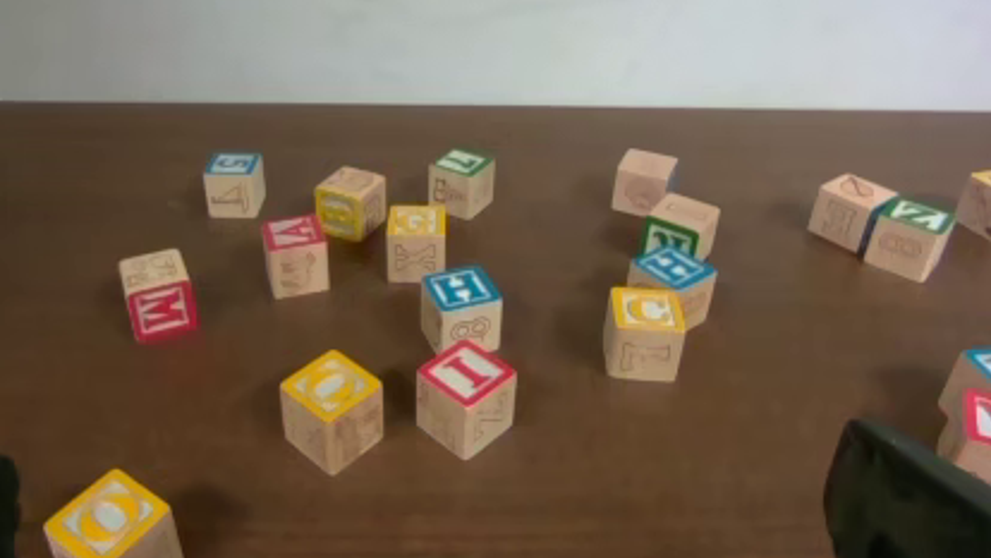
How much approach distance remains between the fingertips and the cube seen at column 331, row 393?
Around 17.2 centimetres forward.
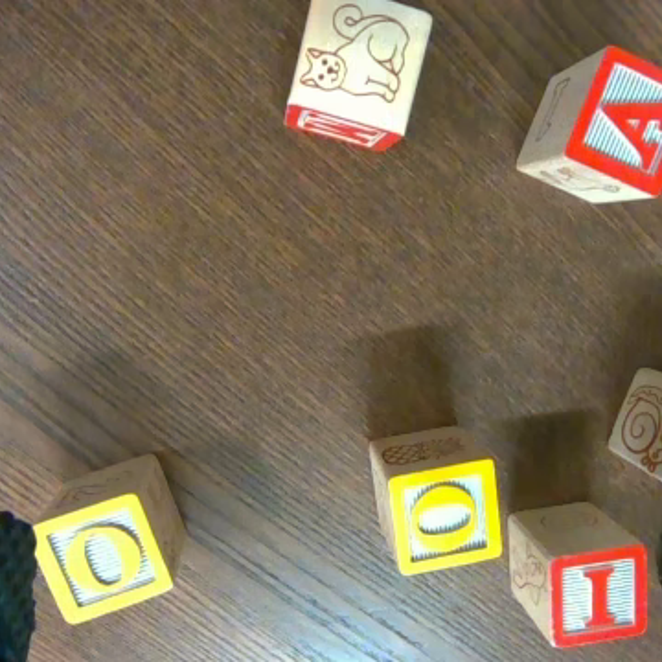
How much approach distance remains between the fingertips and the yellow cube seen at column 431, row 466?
Around 6.3 centimetres forward.
